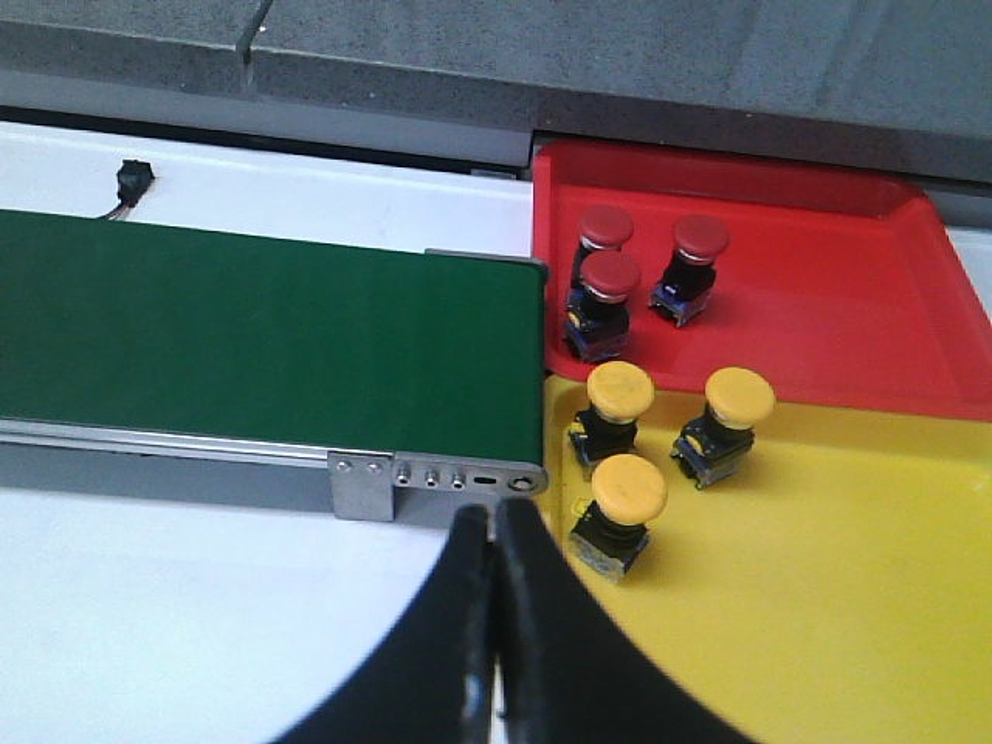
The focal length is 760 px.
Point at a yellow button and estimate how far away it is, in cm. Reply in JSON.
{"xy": [628, 484], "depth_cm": 38.2}
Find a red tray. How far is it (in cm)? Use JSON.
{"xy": [845, 298], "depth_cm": 59.1}
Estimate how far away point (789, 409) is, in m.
0.48
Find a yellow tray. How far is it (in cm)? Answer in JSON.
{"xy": [811, 592], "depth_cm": 43.3}
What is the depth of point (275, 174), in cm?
62.8
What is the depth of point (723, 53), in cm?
62.8
